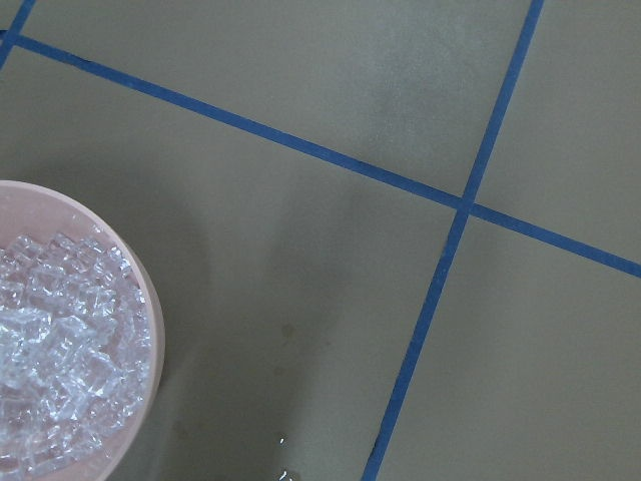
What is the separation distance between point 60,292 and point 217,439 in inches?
6.05

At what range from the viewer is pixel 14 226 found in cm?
32.1

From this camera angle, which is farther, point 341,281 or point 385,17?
point 385,17

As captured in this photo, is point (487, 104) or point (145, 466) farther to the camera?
point (487, 104)

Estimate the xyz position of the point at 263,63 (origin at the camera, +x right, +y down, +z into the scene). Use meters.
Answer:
(-0.048, -0.145, 0.383)

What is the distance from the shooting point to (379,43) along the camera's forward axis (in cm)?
38.5

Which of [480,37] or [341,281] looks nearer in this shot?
[341,281]

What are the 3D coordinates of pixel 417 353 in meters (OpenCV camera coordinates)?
(0.072, 0.087, 0.351)

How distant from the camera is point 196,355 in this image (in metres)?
0.35

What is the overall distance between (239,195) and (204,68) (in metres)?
0.11

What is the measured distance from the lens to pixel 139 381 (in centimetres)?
30.9

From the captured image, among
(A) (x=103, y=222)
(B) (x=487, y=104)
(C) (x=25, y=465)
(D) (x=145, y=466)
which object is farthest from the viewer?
(B) (x=487, y=104)

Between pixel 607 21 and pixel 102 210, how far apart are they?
0.44 meters

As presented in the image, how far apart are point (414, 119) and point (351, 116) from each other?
0.168ft

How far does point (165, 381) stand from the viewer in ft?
1.14

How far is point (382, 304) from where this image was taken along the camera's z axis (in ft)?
1.17

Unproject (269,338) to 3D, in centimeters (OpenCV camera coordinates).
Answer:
(-3.9, 7.5, 35.2)

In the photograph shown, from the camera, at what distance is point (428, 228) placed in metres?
0.36

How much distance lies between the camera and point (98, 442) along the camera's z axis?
30.6 centimetres

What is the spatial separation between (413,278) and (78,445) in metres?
0.26

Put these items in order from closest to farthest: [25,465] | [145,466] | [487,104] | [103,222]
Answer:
[103,222]
[25,465]
[145,466]
[487,104]

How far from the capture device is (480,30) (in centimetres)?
38.7

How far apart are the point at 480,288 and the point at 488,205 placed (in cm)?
6.5
